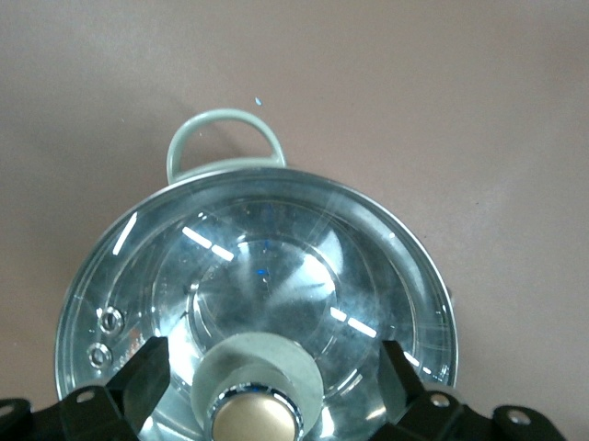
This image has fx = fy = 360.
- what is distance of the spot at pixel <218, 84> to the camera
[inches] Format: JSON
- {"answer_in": 12.6}
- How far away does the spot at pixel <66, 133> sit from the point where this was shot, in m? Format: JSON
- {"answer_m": 0.317}
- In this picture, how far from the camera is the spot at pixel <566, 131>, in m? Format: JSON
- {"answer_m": 0.346}
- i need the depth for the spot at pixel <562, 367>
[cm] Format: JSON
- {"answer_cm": 37.6}
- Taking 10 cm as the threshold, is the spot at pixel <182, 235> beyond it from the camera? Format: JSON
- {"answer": true}
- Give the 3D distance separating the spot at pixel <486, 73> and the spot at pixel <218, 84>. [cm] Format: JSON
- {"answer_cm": 25.1}
